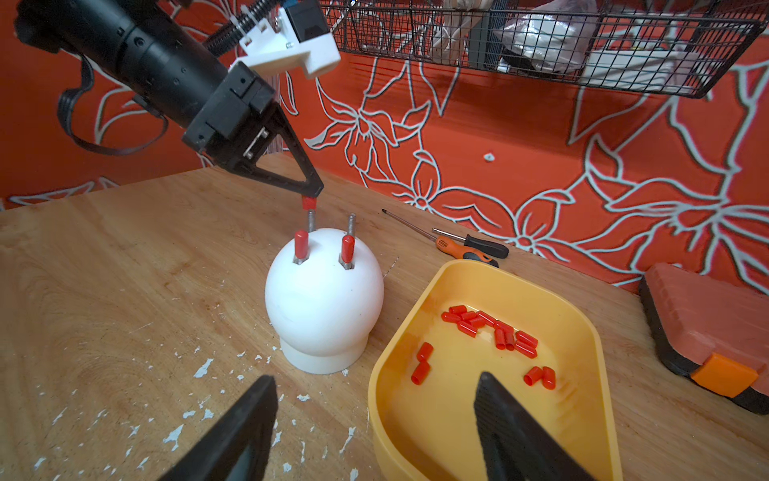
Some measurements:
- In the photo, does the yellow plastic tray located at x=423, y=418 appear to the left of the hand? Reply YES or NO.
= NO
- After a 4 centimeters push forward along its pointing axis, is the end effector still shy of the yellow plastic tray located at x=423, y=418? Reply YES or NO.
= YES
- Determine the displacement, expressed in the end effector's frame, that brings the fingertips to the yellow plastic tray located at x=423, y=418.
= right 4.2 centimeters, down 16.4 centimeters and forward 8.9 centimeters
